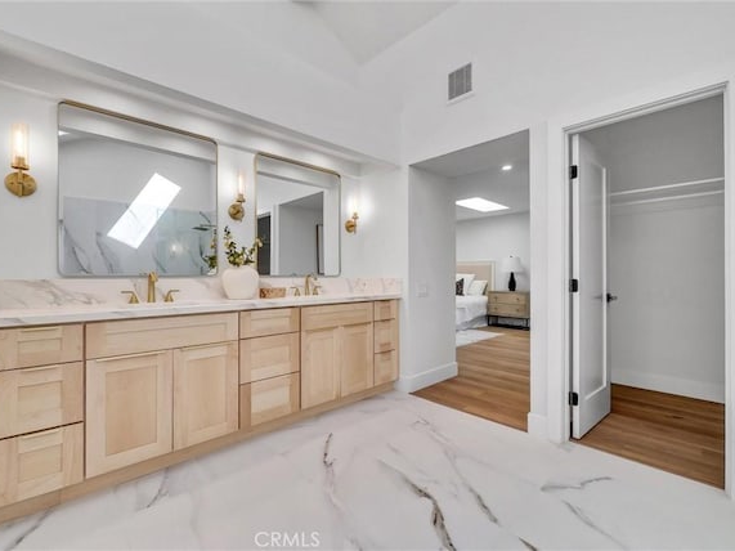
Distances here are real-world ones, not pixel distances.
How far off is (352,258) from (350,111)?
137cm

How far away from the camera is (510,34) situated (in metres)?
2.47

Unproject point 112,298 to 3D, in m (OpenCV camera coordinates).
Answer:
(-1.59, 0.14, 2.05)

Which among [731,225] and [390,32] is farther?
[390,32]

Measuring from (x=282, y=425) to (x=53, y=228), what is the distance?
1.87 m

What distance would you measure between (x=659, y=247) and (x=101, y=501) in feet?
14.8

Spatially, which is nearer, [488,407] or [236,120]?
[236,120]

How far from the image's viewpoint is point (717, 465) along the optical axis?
6.49 ft

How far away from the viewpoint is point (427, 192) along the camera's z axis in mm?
3440

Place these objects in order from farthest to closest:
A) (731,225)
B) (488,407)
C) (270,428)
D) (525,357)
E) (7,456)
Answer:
(525,357)
(488,407)
(270,428)
(731,225)
(7,456)

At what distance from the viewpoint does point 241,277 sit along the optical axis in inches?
94.6

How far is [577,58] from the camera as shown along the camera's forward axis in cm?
220

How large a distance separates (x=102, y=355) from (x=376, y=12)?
317 cm

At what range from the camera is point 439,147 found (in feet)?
9.72

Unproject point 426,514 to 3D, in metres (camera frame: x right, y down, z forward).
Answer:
(0.26, 1.07, 1.54)

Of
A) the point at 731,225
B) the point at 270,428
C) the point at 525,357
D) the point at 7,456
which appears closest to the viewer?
the point at 7,456

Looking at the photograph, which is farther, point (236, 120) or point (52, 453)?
point (236, 120)

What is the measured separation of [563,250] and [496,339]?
12.7 ft

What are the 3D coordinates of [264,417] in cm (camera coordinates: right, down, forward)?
(-68, 94, 221)

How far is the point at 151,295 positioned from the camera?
213 centimetres

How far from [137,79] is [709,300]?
4516 mm

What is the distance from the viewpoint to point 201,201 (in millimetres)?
2470

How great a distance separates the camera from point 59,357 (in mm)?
1491
